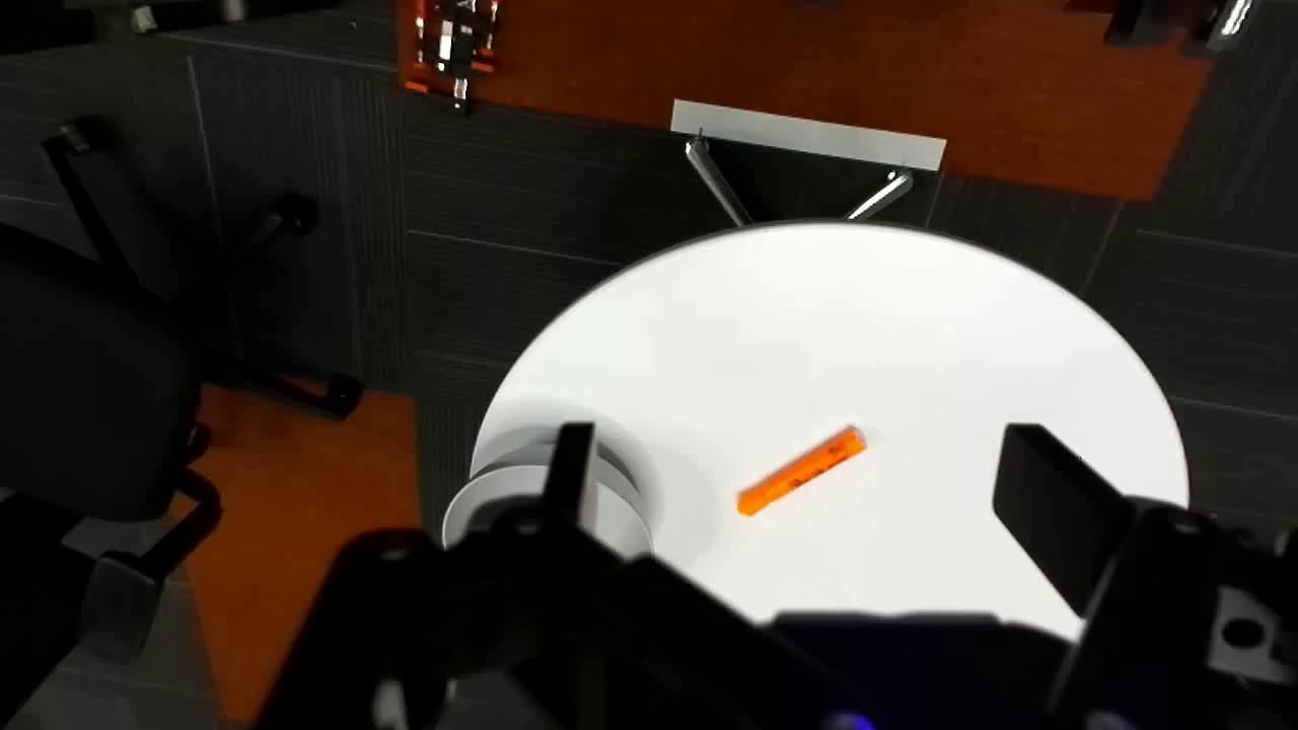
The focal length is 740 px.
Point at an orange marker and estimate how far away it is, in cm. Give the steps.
Position in the image: (845, 444)
Endpoints: (738, 507), (861, 435)
Apparent span = sqrt((861 - 738)^2 + (507 - 435)^2) = 143 px
Physical span: about 11.6 cm
Distance = focal length * physical span / apparent span = 740 * 11.6 / 143 = 60.0 cm
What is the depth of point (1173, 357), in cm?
132.4
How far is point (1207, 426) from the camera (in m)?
1.380
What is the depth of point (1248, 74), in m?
1.103
